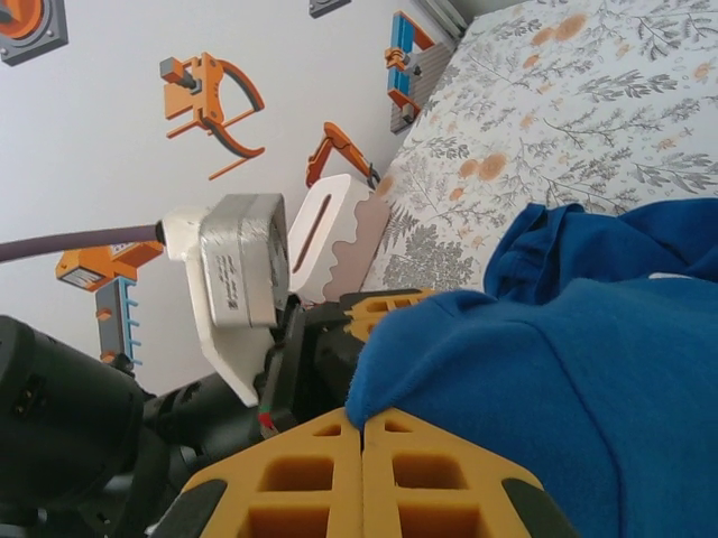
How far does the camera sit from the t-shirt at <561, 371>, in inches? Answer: 4.5
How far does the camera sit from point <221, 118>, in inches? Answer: 26.6
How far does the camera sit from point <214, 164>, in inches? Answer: 27.1
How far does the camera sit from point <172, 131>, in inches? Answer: 25.6
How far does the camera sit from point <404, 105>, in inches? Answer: 32.1
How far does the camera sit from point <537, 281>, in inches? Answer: 15.4
